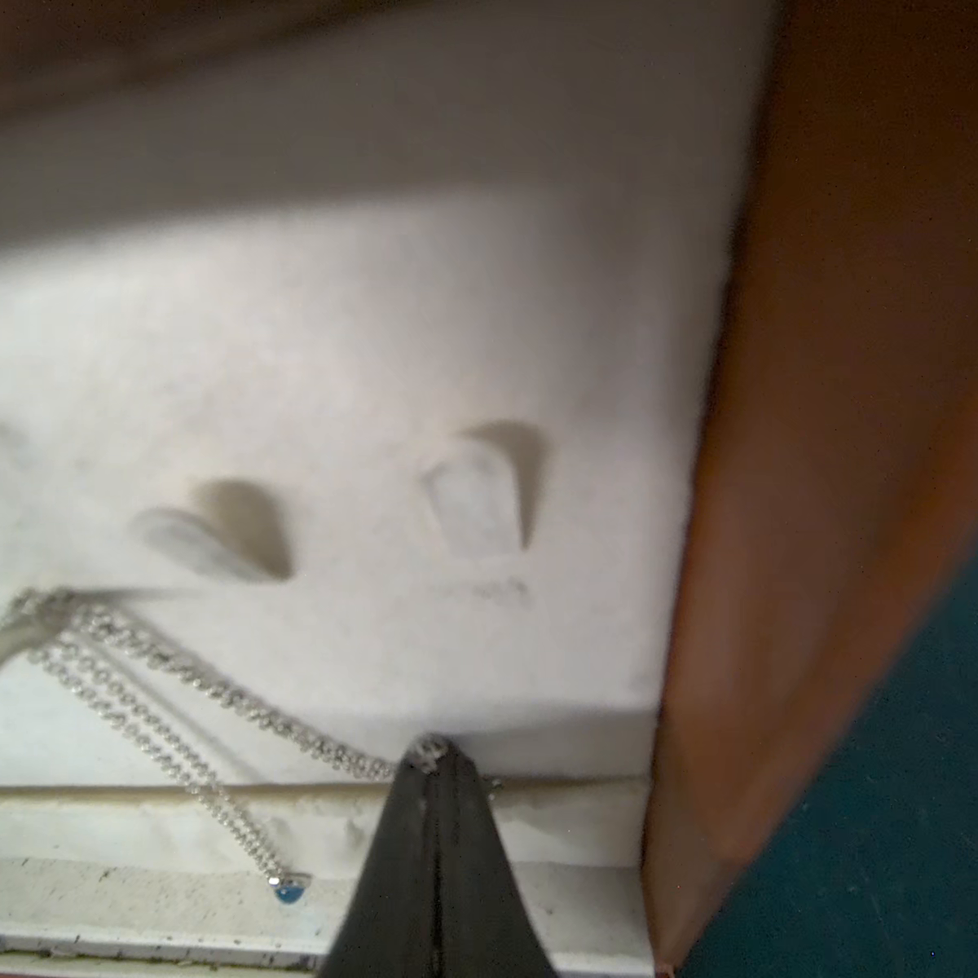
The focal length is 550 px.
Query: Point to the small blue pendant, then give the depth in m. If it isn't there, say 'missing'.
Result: x=289, y=888, 0.14 m
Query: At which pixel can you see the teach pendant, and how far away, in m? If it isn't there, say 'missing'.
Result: missing
